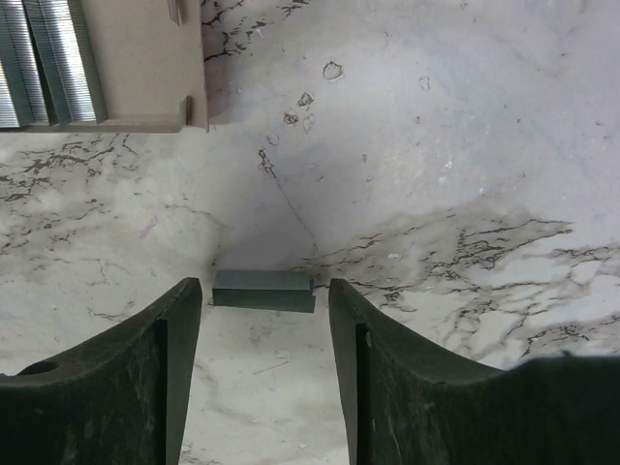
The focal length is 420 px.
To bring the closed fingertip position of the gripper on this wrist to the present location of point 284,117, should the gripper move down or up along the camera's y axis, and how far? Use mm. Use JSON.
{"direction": "up", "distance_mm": 57}

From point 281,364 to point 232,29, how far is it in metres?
0.13

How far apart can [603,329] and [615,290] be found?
0.063 ft

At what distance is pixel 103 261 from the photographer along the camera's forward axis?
15.6 cm

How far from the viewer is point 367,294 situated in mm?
166

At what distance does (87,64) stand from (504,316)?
0.17 meters

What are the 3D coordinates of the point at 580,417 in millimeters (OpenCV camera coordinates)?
(20, 14, 32)

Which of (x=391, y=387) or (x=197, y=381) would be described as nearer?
(x=391, y=387)

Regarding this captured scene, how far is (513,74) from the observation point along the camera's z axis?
0.13m

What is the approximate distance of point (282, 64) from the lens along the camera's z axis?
0.13 m

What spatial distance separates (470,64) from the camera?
13.0 centimetres

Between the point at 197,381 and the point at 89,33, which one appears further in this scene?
the point at 197,381

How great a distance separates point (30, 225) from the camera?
148mm

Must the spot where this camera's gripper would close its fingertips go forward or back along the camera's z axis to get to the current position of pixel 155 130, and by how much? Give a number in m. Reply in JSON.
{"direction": "back", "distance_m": 0.018}

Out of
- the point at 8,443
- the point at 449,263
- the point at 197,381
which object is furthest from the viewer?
the point at 197,381

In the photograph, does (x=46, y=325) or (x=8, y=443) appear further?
(x=46, y=325)

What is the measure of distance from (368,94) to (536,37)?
51mm

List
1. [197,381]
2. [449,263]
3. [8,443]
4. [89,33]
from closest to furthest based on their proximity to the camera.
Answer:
1. [8,443]
2. [89,33]
3. [449,263]
4. [197,381]

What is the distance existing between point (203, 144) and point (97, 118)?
34mm

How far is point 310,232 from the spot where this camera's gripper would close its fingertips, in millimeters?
25

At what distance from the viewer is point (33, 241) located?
0.15 m

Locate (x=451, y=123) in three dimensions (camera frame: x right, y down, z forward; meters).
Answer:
(0.045, -0.035, 0.138)

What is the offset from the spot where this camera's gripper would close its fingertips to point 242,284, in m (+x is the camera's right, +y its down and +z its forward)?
(-0.010, 0.000, 0.009)

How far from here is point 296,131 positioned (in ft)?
0.45

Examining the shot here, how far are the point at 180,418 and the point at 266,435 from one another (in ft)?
0.33

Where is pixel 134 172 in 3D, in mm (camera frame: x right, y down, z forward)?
(-61, -21, 141)

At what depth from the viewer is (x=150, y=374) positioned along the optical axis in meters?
0.09
